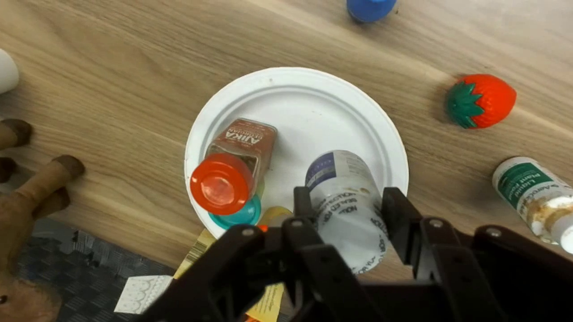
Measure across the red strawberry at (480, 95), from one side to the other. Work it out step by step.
Real size ~ 4.1 cm
Edges: (479, 128), (482, 74)
Size in the image = sqrt((482 - 479)**2 + (128 - 74)**2) = 54 px
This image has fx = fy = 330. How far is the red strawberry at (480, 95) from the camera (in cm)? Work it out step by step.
Depth = focal length * real size / size in the image = 330 * 4.1 / 54 = 25.1 cm
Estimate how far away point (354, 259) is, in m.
0.16
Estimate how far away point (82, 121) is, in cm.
35.2
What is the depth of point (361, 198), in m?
0.16
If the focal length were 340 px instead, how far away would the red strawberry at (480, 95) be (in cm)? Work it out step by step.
Depth = focal length * real size / size in the image = 340 * 4.1 / 54 = 25.8 cm
